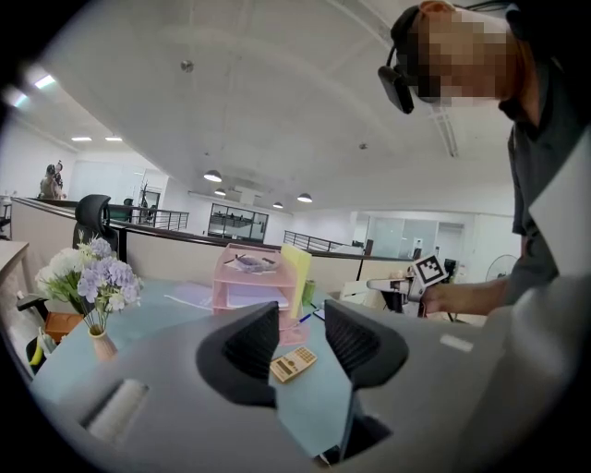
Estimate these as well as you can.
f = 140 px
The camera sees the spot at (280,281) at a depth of 0.41 m.
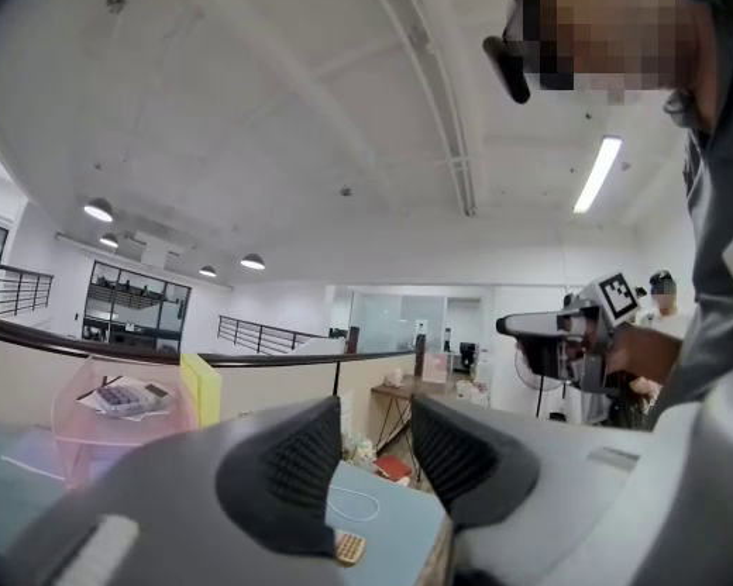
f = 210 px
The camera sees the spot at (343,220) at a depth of 4.66 m.
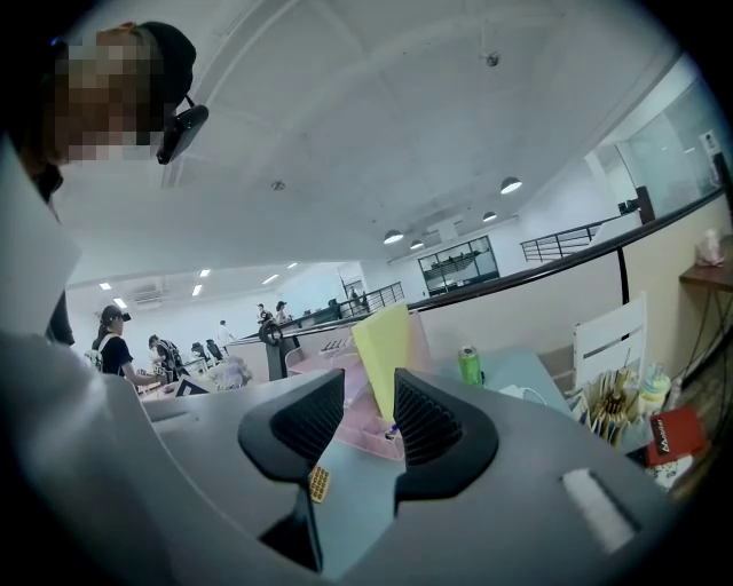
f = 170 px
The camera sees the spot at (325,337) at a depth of 1.00 m.
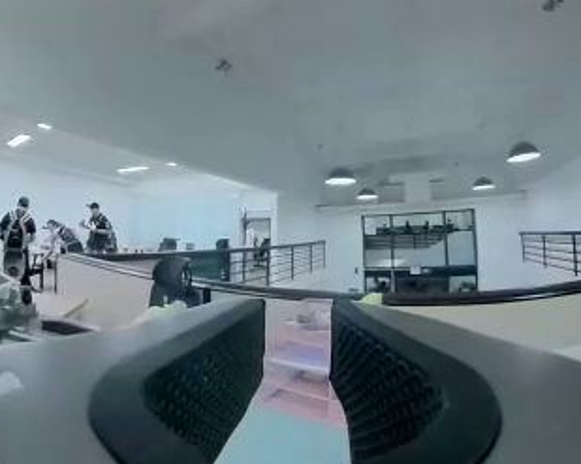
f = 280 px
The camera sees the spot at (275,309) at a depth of 1.37 m.
